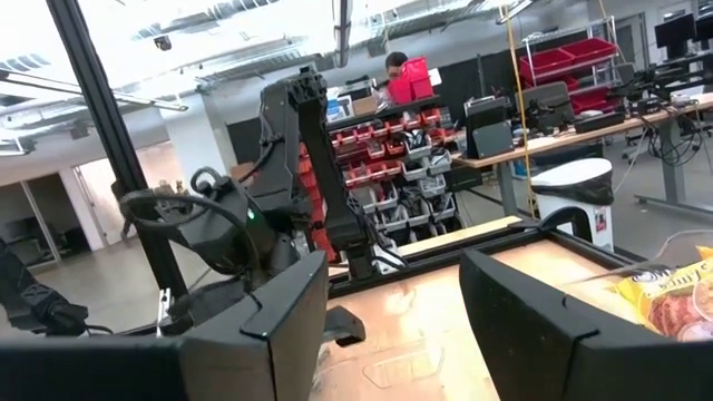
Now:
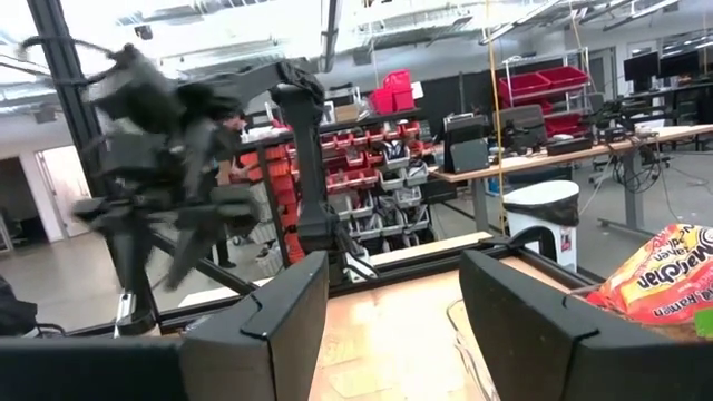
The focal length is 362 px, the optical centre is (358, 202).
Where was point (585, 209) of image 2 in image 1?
[620, 187]
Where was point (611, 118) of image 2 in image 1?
[643, 89]
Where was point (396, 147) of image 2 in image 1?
[416, 136]
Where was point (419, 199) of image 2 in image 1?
[444, 188]
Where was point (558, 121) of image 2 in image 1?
[585, 97]
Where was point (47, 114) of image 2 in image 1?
[81, 129]
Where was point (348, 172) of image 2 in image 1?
[370, 164]
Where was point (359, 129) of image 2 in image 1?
[378, 121]
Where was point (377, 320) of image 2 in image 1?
[408, 310]
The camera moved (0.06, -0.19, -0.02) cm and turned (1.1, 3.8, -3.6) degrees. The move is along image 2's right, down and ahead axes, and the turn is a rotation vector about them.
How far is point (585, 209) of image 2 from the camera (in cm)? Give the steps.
Same point in image 1: (620, 187)
Lens distortion: small
Corrected for the turn = (620, 187) rotated by (-1.1, -3.8, 3.6) degrees = (585, 209)
Disparity in x = 585 - 585 = 0 px, too small to triangulate
Depth by eye ~ 333.3 cm
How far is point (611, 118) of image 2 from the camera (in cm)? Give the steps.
Same point in image 1: (643, 89)
Lens distortion: small
Corrected for the turn = (643, 89) rotated by (-1.1, -3.8, 3.6) degrees = (611, 118)
Disparity in x = 611 - 611 = 0 px, too small to triangulate
Depth by eye ~ 257.9 cm
